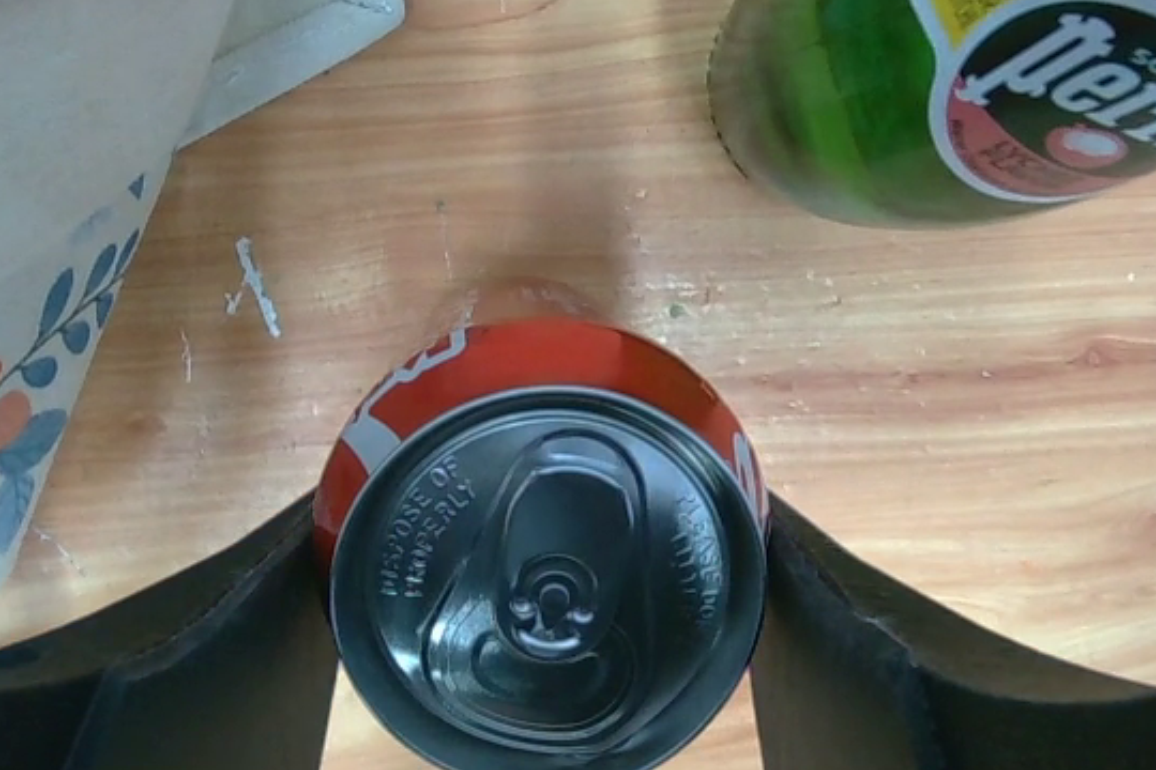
**Is the red can at pixel 542,514 to the right of the bottle at pixel 938,58 or to the left of it, in the image?**
Left

**Looking at this image, is the red can at pixel 542,514 narrow enough for a gripper whose fingers open to 10 cm?**
Yes

**In the displayed image, does the red can at pixel 542,514 lie down or up relative to the bottle at pixel 938,58?**
Down

